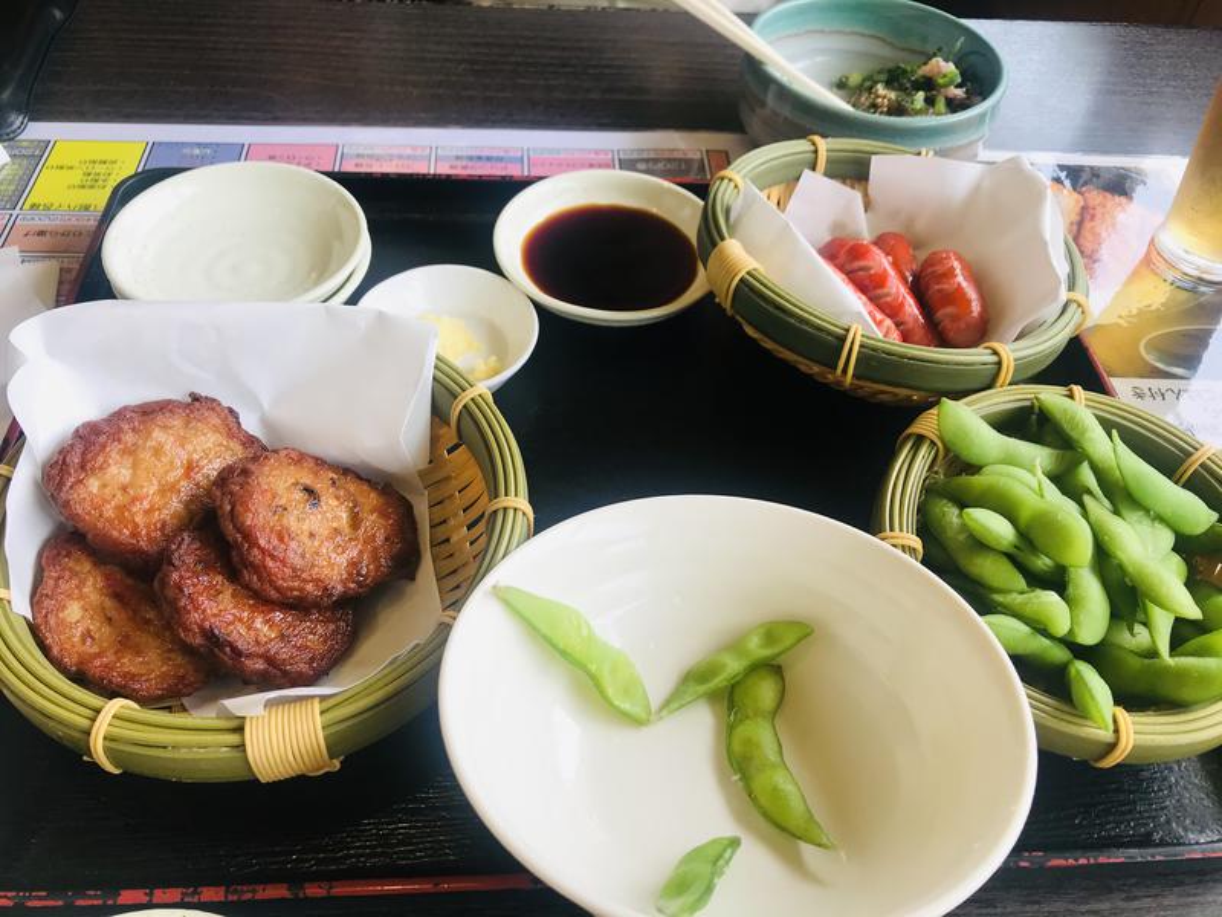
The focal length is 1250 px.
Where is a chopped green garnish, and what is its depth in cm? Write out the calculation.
Position in the image: (912, 87)
Edges: (837, 87), (972, 86)
Size in the image = sqrt((972 - 837)^2 + (87 - 86)^2) = 135 px
Physical size: about 6.3 cm
Distance = focal length * physical size / size in the image = 1250 * 6.3 / 135 = 58.3 cm
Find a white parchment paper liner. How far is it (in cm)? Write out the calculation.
Position in the image: (955, 220)
Edges: (802, 174), (1068, 266)
Size in the image = sqrt((1068 - 802)^2 + (266 - 174)^2) = 281 px
Physical size: about 11.3 cm
Distance = focal length * physical size / size in the image = 1250 * 11.3 / 281 = 50.3 cm
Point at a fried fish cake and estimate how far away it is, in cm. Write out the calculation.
Position in the image: (144, 474)
Edges: (67, 520), (237, 417)
Size in the image = sqrt((237 - 67)^2 + (520 - 417)^2) = 199 px
Physical size: about 6.2 cm
Distance = focal length * physical size / size in the image = 1250 * 6.2 / 199 = 38.9 cm
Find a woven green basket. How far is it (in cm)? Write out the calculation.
Position in the image: (831, 333)
Edges: (706, 208), (1021, 379)
Size in the image = sqrt((1021 - 706)^2 + (379 - 208)^2) = 358 px
Physical size: about 12.8 cm
Distance = focal length * physical size / size in the image = 1250 * 12.8 / 358 = 44.7 cm
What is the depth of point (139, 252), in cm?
48.6
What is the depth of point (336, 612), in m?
0.391
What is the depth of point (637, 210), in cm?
54.6
